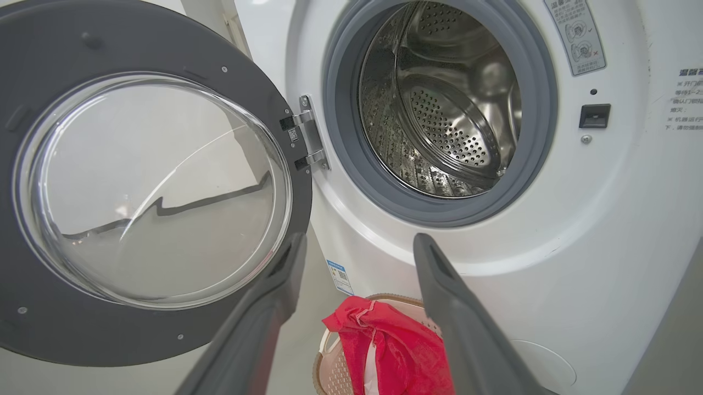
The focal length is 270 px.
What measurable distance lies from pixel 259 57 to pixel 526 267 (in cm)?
49.4

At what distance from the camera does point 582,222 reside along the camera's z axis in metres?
0.267

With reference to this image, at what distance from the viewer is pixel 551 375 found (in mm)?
369

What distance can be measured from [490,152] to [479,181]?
0.225 ft

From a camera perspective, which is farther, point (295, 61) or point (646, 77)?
point (295, 61)

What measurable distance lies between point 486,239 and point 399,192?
16.1 cm

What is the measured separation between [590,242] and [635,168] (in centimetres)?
8.4

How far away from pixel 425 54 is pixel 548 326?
20.80 inches

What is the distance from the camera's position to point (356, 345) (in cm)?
43.1

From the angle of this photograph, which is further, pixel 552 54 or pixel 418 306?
pixel 418 306

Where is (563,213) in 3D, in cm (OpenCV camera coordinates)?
(22.6, 1.7, 28.1)

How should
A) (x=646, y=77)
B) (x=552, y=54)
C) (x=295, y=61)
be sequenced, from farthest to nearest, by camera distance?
(x=295, y=61), (x=552, y=54), (x=646, y=77)

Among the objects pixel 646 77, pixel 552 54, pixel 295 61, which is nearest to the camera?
pixel 646 77

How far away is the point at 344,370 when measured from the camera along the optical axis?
435mm

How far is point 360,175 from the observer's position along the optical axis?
1.517 ft

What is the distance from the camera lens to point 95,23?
26.6cm

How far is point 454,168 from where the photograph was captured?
2.154ft

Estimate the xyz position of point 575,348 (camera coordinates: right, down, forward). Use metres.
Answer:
(0.283, 0.190, 0.325)

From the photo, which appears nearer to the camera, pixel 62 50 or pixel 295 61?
pixel 62 50

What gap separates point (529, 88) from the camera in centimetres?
24.9

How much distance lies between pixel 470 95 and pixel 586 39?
36.4cm

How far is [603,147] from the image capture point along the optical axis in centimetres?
23.4

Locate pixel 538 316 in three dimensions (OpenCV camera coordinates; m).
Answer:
(0.242, 0.154, 0.340)
